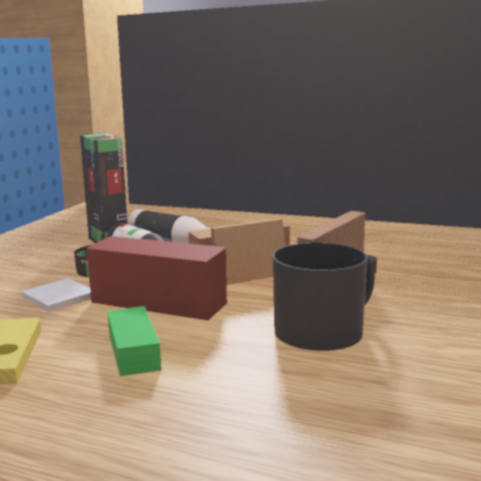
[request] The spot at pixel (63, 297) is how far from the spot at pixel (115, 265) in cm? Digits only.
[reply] 8.7
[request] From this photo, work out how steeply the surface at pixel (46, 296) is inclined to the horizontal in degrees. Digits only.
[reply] 0
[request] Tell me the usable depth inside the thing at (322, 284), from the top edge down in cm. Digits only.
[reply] 8.5
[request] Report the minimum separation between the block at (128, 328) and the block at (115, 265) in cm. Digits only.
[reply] 5.2
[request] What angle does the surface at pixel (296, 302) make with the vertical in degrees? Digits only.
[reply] 1
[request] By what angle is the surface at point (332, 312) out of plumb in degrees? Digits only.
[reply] 1
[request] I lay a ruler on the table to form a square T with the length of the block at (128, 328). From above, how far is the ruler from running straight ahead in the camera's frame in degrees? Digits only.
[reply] 73
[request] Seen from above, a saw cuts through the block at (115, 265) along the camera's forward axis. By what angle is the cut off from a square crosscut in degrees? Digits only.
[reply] 21
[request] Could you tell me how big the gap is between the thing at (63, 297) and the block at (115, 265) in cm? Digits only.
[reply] 0.4
